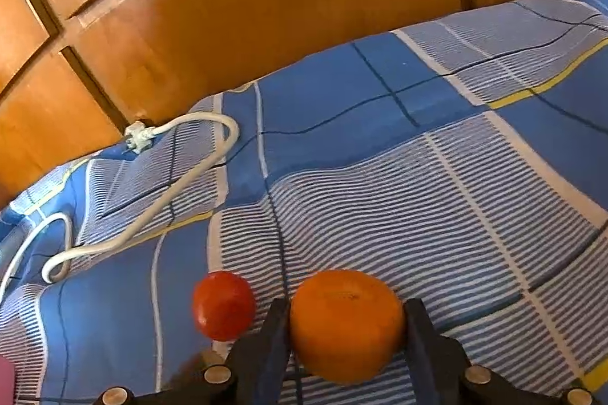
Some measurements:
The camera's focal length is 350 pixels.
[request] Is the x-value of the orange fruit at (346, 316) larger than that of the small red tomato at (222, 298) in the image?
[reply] yes
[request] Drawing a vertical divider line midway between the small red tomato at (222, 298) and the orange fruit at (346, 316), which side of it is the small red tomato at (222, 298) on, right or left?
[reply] left
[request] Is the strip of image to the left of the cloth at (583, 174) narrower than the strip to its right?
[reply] no
